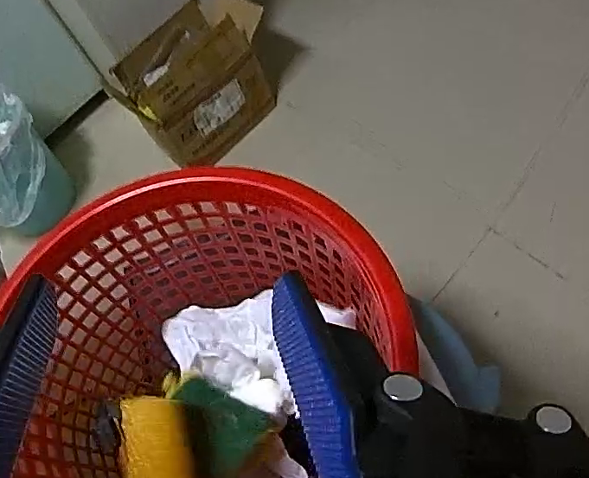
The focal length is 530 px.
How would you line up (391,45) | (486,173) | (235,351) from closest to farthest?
1. (235,351)
2. (486,173)
3. (391,45)

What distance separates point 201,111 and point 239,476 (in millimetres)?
911

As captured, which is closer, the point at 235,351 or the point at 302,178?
the point at 235,351

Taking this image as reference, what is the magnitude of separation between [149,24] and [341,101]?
1.483 feet

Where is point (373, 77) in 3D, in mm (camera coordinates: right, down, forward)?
(188, -357, 1165)

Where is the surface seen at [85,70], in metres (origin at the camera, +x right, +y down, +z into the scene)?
(-0.542, -0.441, 1.268)

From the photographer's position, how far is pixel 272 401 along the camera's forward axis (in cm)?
26.9

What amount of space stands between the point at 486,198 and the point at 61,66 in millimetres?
1049

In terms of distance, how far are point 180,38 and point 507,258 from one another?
0.795 metres

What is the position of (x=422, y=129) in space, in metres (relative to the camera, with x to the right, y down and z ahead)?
(0.269, -0.214, 1.061)

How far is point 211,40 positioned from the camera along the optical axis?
0.984 m

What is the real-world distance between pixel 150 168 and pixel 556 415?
1193 mm

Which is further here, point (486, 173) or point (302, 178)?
point (302, 178)

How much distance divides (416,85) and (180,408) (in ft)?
3.334

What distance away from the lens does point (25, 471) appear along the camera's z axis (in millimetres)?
218

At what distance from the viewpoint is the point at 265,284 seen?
307 mm

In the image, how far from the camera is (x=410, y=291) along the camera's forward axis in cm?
90.7

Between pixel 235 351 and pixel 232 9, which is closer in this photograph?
pixel 235 351

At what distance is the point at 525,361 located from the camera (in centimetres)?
79.1

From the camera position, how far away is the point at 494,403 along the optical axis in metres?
0.747

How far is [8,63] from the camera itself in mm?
1099

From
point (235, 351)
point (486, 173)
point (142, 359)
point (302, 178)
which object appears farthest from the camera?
point (302, 178)

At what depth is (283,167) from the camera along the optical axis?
1.106 meters
